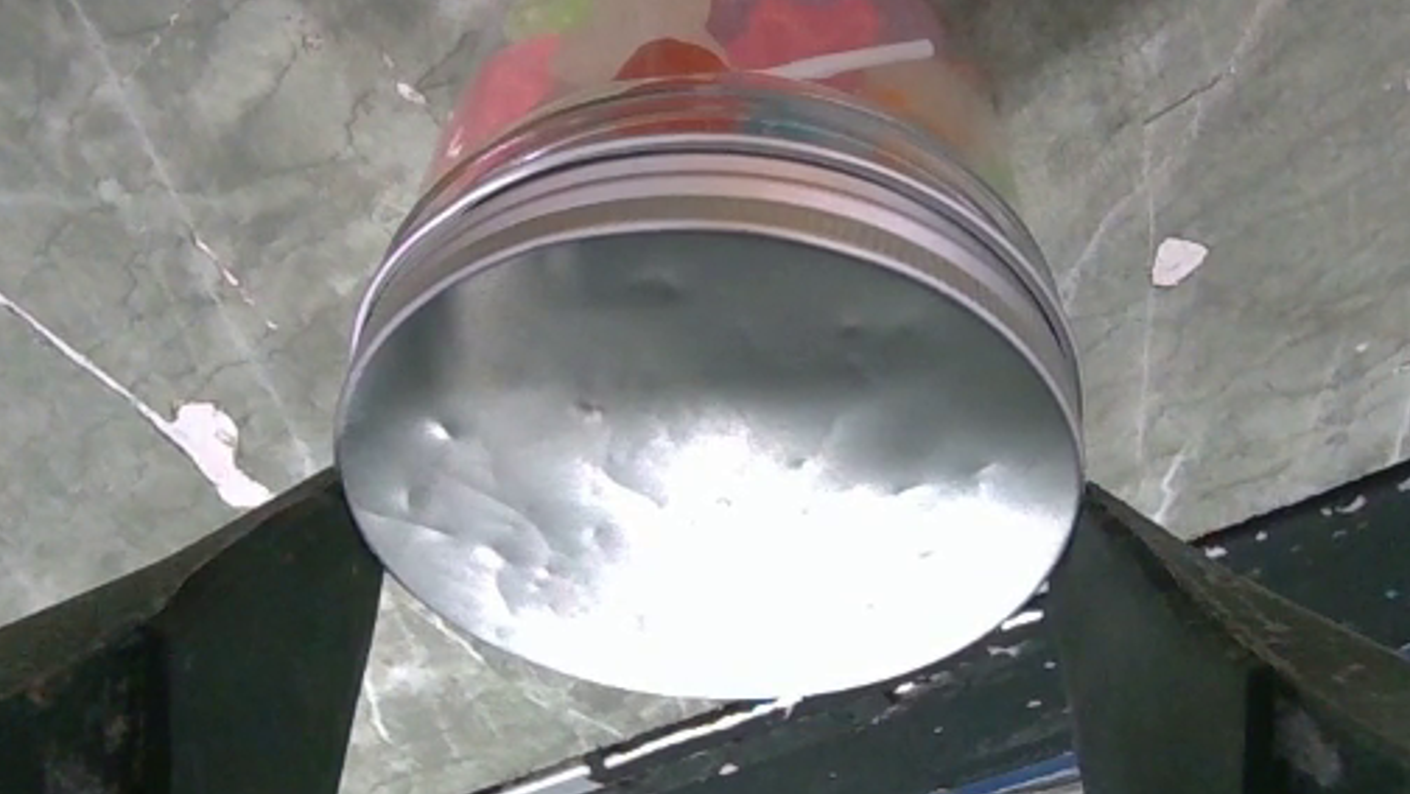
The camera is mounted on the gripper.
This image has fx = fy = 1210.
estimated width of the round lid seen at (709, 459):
77 millimeters
